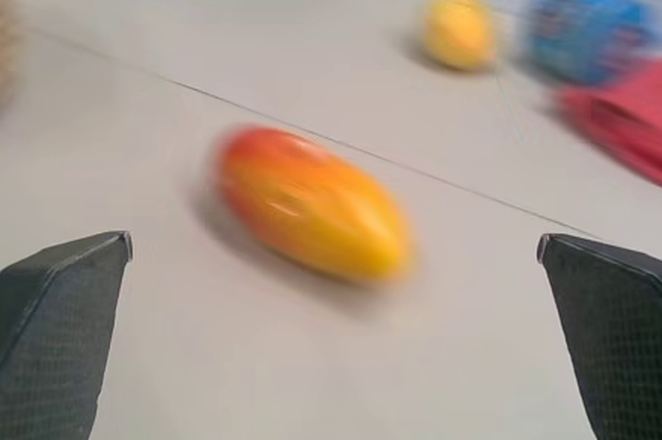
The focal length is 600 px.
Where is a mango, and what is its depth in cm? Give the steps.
Position in the image: (308, 202)
Edge pixels: (287, 256), (340, 158)
Size in the image = sqrt((340 - 287)^2 + (256 - 158)^2) = 111 px
Physical size ≈ 5.0 cm
Depth = focal length * physical size / size in the image = 600 * 5.0 / 111 = 27.0 cm
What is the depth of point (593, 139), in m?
0.446
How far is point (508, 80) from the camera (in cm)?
52.1
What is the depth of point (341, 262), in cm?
25.3
